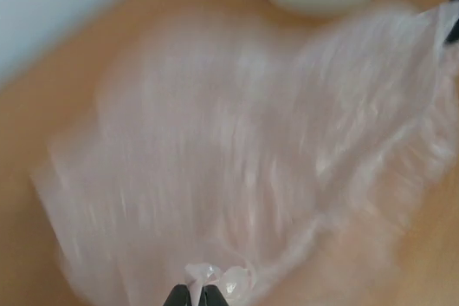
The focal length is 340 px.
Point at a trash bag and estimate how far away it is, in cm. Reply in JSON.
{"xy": [257, 159], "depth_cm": 38.1}
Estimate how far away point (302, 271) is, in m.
0.339
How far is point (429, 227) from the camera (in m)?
0.351
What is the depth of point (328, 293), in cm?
32.6
